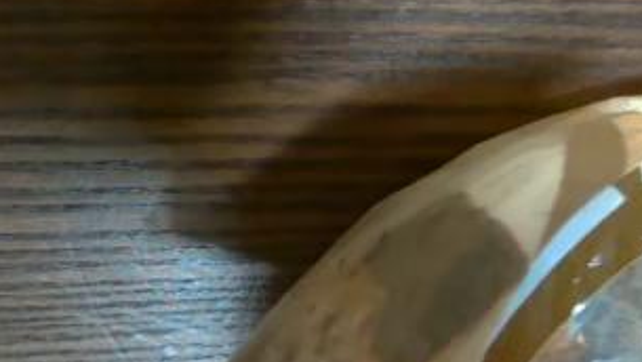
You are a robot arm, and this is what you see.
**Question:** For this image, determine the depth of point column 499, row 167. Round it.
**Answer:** roughly 9 centimetres

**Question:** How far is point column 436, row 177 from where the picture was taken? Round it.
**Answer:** roughly 9 centimetres

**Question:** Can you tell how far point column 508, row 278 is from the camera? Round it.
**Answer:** roughly 9 centimetres

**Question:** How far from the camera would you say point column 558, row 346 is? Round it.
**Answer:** roughly 11 centimetres

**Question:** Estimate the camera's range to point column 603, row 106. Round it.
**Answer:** roughly 9 centimetres

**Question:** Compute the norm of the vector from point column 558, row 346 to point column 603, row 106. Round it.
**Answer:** roughly 4 centimetres

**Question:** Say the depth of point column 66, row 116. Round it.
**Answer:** roughly 8 centimetres

